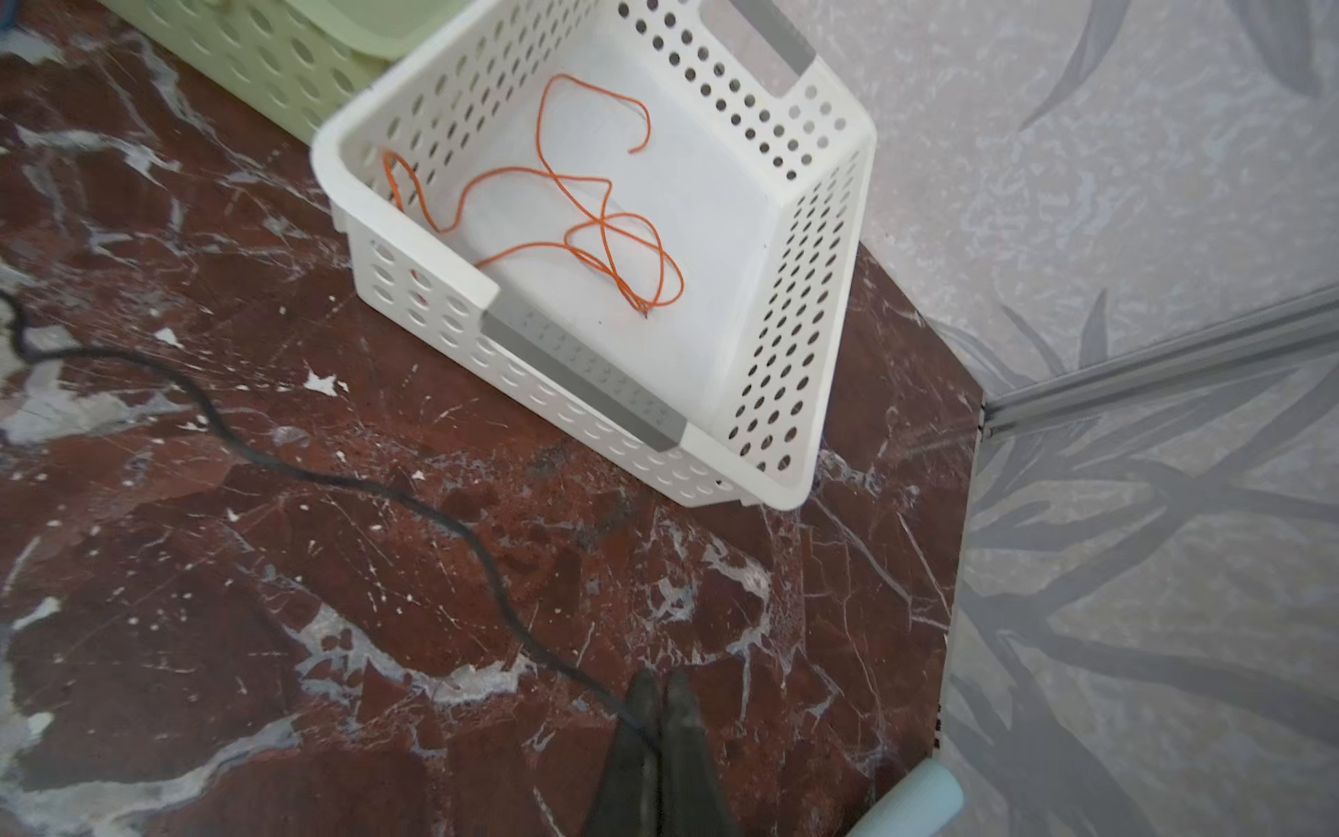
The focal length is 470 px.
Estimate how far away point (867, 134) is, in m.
0.331
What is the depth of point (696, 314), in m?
0.311
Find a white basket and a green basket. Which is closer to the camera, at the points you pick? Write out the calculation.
White basket: at (690, 390), depth ≈ 29.1 cm
Green basket: at (290, 54), depth ≈ 17.6 cm
Compare the depths: 17.6 < 29.1
Closer: green basket
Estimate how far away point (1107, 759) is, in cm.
30.8
